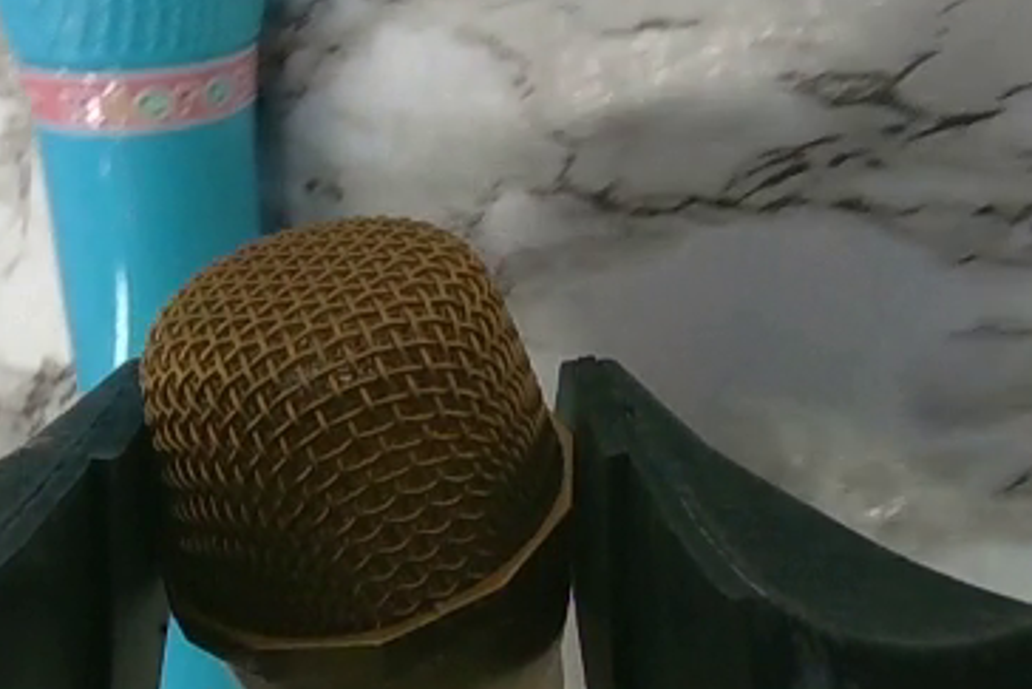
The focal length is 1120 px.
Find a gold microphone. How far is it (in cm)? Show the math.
Location: (355, 438)
Endpoints: (171, 601), (568, 555)
Size in pixels = sqrt((568 - 171)^2 + (601 - 555)^2) = 400 px
Physical size: about 4.4 cm
Distance from the camera = focal length * physical size / size in pixels = 1120 * 4.4 / 400 = 12.3 cm
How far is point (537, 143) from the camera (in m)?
0.163
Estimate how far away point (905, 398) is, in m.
0.141
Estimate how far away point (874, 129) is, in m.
0.135
